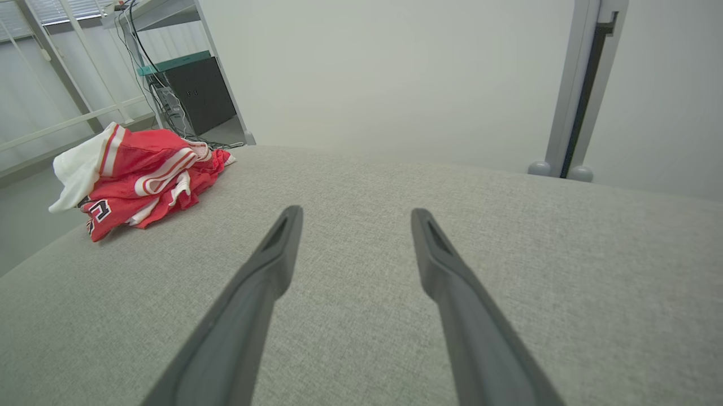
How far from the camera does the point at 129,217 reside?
335mm

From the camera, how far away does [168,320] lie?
21.5cm

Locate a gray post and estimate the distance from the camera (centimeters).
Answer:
(582, 84), 47.3 centimeters

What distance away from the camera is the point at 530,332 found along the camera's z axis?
163 mm

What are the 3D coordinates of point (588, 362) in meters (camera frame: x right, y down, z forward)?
(0.123, 0.089, 0.143)

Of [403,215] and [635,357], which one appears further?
[403,215]

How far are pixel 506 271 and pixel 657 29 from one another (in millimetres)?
481

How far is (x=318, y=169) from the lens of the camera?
418 millimetres

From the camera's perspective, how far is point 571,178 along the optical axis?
0.534 meters

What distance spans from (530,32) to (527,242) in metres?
0.436

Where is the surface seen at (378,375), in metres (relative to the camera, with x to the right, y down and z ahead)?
(0.010, 0.101, 0.157)

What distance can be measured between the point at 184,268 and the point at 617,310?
34.2 cm

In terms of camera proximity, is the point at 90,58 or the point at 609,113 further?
the point at 90,58

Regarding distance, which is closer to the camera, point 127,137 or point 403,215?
point 403,215

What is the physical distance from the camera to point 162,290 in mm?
242

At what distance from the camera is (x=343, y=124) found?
79.9 centimetres

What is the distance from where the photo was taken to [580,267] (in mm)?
195

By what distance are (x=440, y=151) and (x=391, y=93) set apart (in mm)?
184
